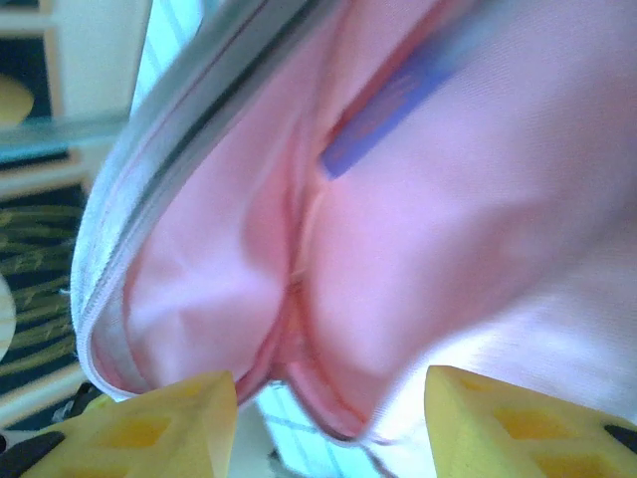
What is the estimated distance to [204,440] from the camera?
0.07 meters

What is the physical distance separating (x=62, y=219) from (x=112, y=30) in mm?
339

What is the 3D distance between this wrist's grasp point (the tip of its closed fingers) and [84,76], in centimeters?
71.9

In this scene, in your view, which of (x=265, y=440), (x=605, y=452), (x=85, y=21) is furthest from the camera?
(x=265, y=440)

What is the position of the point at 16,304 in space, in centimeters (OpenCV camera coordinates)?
(-49.3, 10.0, 63.5)

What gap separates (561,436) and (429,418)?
0.106 feet

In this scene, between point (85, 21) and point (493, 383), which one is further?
point (85, 21)

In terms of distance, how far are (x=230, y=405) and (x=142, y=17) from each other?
0.60 m

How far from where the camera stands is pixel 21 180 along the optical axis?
0.68m

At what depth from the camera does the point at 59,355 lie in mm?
646

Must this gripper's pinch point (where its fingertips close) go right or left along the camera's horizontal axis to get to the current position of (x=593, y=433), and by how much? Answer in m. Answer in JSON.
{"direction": "right", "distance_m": 0.041}

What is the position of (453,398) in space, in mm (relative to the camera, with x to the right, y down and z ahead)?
(25, 29, 74)

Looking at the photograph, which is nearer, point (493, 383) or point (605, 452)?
point (605, 452)

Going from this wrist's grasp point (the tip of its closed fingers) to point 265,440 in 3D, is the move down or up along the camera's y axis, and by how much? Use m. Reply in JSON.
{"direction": "down", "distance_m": 0.355}

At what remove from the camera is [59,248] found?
683 mm

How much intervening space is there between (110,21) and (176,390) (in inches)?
24.70

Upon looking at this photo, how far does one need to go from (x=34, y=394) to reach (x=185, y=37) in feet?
1.93

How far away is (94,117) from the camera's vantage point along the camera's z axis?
2.425 feet

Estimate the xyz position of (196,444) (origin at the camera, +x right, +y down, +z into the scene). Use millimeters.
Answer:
(-21, 35, 68)

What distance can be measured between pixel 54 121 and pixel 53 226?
0.623ft

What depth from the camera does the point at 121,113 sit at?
0.76 m

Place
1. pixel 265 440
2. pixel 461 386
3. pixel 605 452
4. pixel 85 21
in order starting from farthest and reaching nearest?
1. pixel 265 440
2. pixel 85 21
3. pixel 461 386
4. pixel 605 452

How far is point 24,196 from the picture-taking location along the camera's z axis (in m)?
0.68

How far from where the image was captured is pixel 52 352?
643 millimetres

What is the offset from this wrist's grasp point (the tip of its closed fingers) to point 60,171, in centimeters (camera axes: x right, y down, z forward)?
(-47.4, -16.5, 62.0)

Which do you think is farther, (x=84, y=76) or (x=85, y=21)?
(x=84, y=76)

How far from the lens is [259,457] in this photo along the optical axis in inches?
29.94
